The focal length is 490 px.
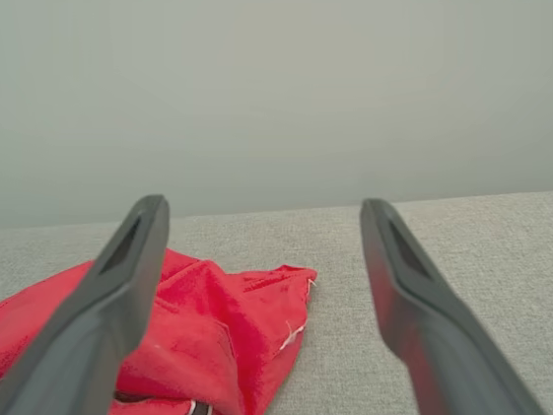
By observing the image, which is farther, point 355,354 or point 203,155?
point 203,155

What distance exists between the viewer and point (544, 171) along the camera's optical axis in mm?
626

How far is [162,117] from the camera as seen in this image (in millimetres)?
638

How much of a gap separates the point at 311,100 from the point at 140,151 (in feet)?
0.82

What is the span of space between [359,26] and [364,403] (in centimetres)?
42.9

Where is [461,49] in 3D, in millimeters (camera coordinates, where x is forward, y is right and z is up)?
(556, 213, 182)

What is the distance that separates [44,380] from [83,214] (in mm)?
723

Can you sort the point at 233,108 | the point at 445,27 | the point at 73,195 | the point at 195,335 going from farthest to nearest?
the point at 73,195 > the point at 233,108 > the point at 445,27 > the point at 195,335

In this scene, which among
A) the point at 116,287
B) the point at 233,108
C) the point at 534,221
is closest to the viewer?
the point at 116,287

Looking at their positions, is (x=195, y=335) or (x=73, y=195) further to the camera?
(x=73, y=195)

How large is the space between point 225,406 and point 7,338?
0.315 feet

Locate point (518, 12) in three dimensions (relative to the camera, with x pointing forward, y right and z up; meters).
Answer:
(0.529, 0.267, 0.215)

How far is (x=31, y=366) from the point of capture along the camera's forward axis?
67 millimetres

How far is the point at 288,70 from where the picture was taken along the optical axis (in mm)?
588

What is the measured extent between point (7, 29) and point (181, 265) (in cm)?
48.6

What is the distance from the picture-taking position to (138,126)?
0.65 metres

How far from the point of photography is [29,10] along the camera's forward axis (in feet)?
1.89

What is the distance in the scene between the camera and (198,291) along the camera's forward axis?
309 mm

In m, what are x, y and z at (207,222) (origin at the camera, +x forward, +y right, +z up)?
(0.461, -0.066, -0.014)

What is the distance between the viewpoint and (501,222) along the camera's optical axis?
0.41 metres

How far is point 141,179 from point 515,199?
48.0 centimetres

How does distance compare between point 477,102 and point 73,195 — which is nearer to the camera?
point 477,102

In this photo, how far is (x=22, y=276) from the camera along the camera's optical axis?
1.289 ft
